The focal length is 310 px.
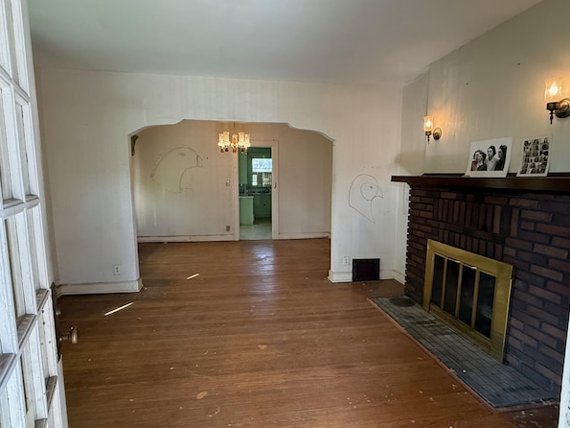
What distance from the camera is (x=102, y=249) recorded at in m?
3.71

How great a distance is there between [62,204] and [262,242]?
374 cm

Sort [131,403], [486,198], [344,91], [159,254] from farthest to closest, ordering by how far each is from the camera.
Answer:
1. [159,254]
2. [344,91]
3. [486,198]
4. [131,403]

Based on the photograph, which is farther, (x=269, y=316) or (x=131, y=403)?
(x=269, y=316)

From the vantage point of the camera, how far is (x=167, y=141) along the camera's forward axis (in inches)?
250

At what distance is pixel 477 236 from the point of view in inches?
104

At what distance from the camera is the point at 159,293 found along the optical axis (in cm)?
380

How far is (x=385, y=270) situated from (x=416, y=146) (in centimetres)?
170

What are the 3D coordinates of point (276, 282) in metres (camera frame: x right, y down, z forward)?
(-0.12, 0.91, 4.18)

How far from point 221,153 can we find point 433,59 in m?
4.35

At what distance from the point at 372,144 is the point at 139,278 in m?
3.46

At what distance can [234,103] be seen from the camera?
3.77m

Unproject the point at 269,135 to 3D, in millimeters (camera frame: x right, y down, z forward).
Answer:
(-332, -1672, 6698)

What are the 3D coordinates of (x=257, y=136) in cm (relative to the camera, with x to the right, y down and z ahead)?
(-60, -164, 667)

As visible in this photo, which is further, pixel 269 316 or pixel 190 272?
pixel 190 272

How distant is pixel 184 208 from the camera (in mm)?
6566

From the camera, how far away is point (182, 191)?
257 inches

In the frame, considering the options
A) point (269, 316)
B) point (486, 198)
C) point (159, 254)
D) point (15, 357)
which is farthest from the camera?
point (159, 254)

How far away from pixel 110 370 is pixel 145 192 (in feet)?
15.5

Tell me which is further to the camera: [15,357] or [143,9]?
[143,9]

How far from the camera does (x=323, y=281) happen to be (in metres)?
4.23

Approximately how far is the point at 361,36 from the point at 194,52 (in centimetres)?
153

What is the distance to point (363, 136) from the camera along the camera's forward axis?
13.5ft
